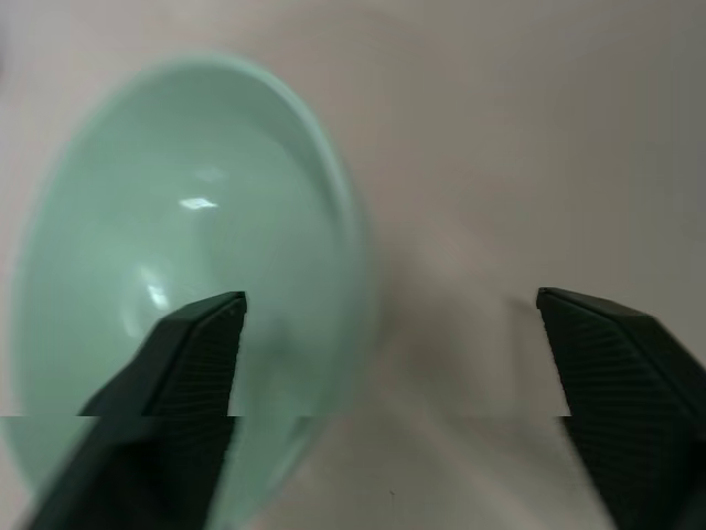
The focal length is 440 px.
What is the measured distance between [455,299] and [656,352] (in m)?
0.064

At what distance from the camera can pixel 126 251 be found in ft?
0.526

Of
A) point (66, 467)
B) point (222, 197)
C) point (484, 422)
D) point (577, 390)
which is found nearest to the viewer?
point (66, 467)

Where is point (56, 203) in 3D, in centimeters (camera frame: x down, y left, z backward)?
(-2.3, 10.7, -15.5)

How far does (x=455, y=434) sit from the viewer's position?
0.123 metres

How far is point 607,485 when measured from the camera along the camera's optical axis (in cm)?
7.5

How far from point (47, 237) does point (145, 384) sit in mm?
124

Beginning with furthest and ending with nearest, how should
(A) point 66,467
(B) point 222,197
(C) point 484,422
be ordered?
(B) point 222,197 > (C) point 484,422 > (A) point 66,467

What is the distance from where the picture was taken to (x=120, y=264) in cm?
16.0

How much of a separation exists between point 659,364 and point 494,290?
0.061 metres

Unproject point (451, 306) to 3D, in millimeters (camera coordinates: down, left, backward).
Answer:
(11, -29, -128)

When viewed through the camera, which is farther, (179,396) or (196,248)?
(196,248)

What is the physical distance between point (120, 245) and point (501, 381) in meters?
0.139

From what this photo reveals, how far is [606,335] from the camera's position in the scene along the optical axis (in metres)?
0.075

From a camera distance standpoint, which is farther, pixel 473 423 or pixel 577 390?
pixel 473 423

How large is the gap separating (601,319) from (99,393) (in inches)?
3.27

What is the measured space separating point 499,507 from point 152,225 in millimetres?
146

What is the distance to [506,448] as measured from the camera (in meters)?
0.116

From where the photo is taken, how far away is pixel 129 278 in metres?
0.160

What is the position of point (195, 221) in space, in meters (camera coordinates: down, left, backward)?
(-0.017, 0.057, -0.158)

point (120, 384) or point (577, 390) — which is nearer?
point (120, 384)

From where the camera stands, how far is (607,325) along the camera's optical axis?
0.075m

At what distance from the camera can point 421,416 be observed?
126mm
